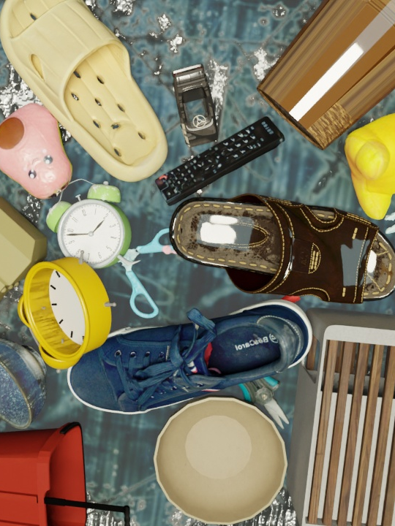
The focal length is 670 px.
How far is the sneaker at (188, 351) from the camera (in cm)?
73.4
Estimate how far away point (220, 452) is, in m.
0.769
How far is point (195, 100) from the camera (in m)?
0.733
